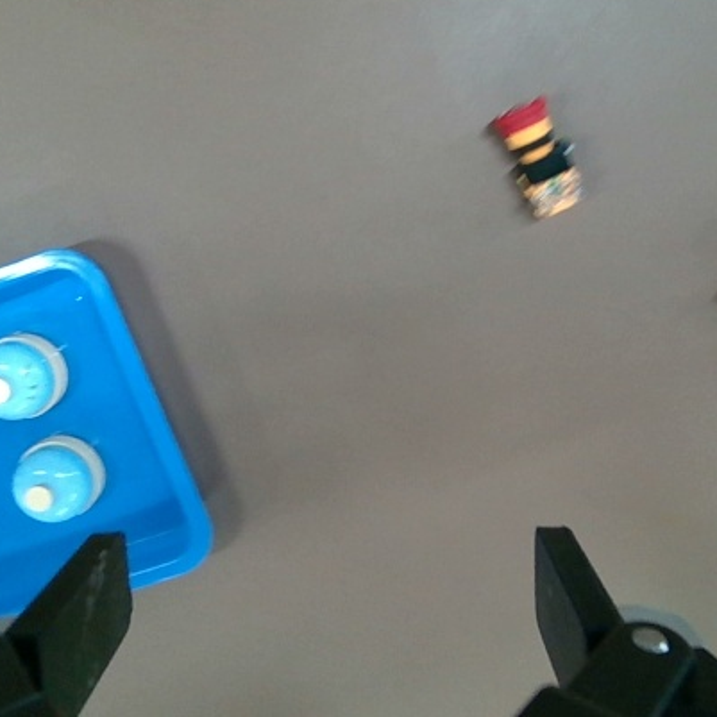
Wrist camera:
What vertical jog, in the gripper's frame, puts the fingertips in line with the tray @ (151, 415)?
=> Down by 7.0 cm
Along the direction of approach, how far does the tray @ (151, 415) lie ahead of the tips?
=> 33.4 cm
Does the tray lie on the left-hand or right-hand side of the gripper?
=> Left
